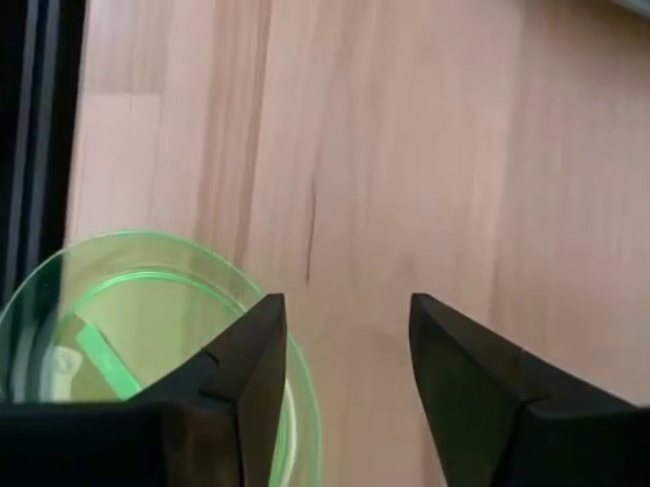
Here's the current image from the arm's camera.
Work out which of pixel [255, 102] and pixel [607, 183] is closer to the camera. Pixel [607, 183].
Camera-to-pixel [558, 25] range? 149 mm.
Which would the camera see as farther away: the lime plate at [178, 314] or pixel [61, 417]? The lime plate at [178, 314].
